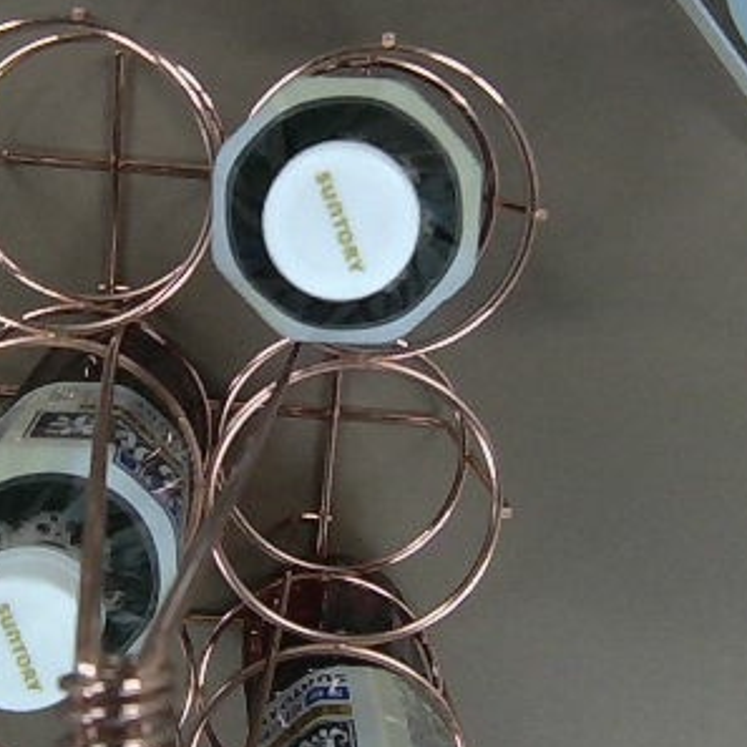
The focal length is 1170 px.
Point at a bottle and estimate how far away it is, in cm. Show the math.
Position in the image: (348, 187)
Edge pixels: (349, 79), (349, 345)
Span in the image = 345 − 79 = 266 px
True span ≈ 6.7 cm
Depth = focal length × true span ÷ span in the image = 1170 × 6.7 ÷ 266 = 29.5 cm
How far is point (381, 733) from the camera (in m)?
0.341
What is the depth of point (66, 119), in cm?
43.9
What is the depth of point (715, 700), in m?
0.492
